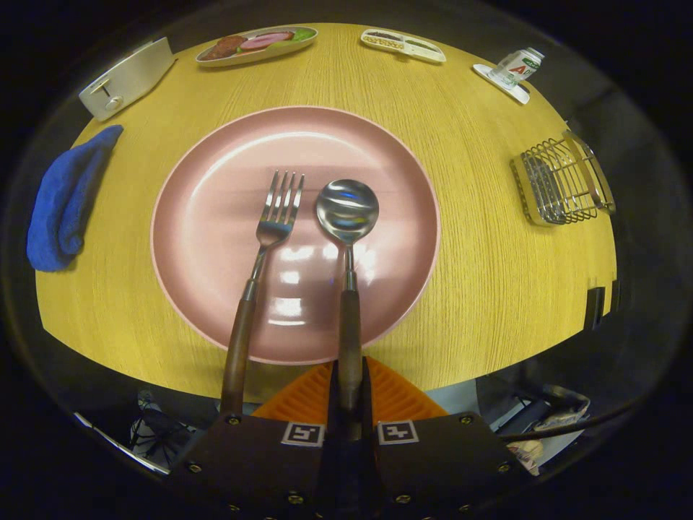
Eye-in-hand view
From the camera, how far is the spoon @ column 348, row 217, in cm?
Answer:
15.8 centimeters from the camera.
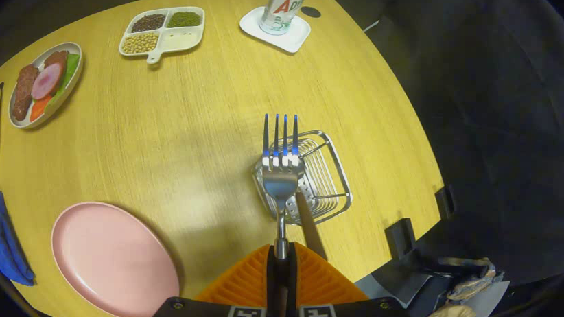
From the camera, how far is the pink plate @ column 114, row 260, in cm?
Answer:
20.6 centimeters from the camera.
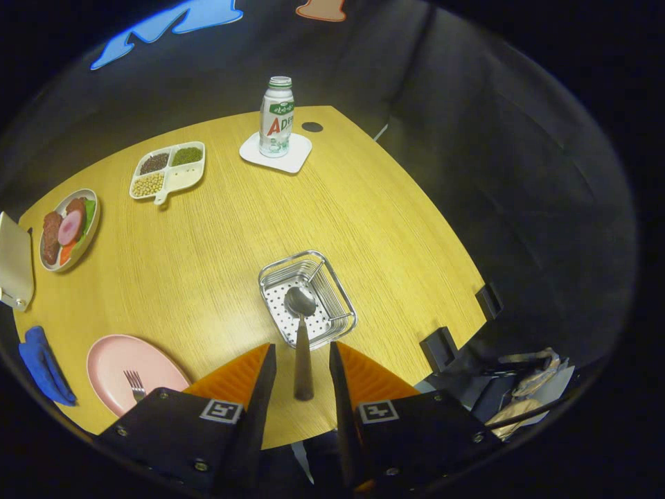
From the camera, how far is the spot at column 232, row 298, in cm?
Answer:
28.3 centimeters from the camera.
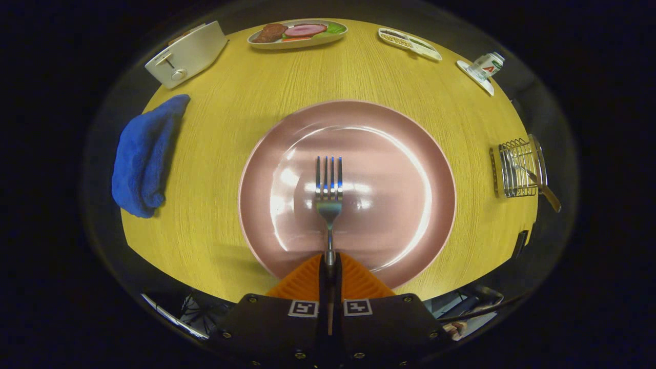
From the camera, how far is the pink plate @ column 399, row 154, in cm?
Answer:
15.5 centimeters from the camera.
